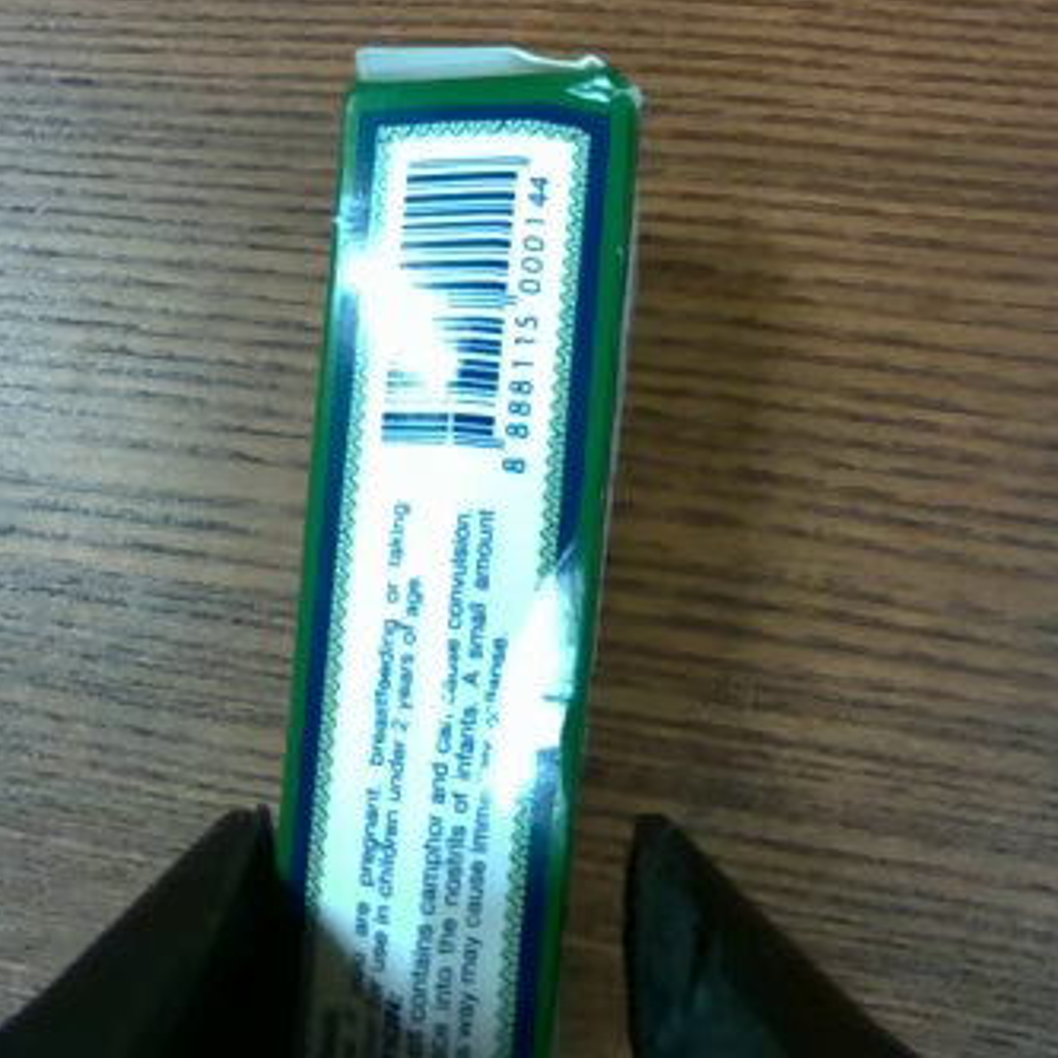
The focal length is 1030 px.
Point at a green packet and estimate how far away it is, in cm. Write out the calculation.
Pixel: (481, 265)
Edge pixels: (307, 542), (598, 570)
Size in pixels = √((598 − 307)² + (570 − 542)²) = 292 px
True size ≈ 2.3 cm
Distance from the camera = focal length × true size ÷ size in pixels = 1030 × 2.3 ÷ 292 = 8.1 cm
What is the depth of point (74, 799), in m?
0.119
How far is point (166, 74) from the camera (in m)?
0.125
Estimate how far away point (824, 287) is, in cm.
11.3
